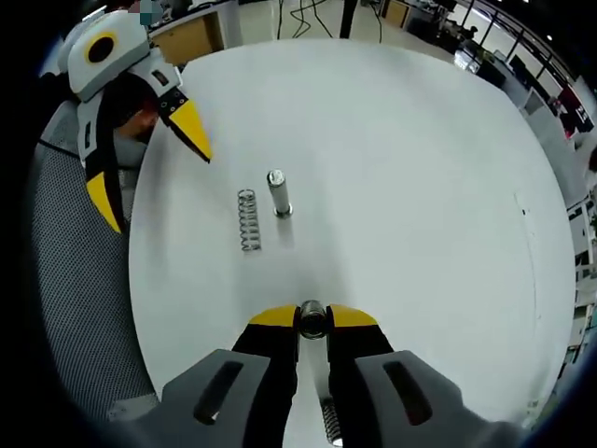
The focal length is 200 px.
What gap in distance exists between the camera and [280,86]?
23.6 cm

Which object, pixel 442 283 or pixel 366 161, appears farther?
pixel 366 161

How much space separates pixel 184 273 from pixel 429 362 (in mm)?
249

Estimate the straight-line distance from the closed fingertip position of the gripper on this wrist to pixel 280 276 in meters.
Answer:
0.042

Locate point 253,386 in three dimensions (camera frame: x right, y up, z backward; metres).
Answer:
(-0.015, -0.048, -0.041)

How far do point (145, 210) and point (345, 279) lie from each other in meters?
0.227

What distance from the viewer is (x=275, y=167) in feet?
0.618

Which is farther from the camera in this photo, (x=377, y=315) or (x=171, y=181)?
(x=171, y=181)

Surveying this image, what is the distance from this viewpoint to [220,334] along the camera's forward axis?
0.448 feet

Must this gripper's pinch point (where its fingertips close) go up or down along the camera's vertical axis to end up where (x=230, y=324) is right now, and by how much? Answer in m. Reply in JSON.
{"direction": "down", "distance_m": 0.024}

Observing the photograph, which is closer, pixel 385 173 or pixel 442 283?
pixel 442 283

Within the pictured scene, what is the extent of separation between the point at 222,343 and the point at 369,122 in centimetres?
28.3

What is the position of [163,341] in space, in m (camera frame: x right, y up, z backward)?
(-0.138, -0.117, -0.129)

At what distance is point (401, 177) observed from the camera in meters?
0.188

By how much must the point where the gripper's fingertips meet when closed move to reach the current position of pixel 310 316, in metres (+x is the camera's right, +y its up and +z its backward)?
(-0.001, 0.005, 0.016)

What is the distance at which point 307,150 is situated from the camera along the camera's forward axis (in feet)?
0.642

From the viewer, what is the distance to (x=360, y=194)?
0.591 ft

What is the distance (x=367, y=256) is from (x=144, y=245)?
0.744 feet

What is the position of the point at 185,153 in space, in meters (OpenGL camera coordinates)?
(-0.145, 0.082, -0.197)

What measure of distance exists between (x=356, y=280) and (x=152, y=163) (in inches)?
10.86

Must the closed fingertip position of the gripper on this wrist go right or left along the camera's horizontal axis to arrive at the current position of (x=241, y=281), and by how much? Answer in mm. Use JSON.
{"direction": "left", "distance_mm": 57}

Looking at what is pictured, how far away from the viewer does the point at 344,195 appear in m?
0.179

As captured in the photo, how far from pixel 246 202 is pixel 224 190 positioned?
0.028 metres

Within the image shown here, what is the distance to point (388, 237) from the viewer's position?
0.547 feet

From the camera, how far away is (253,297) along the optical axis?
0.488 feet
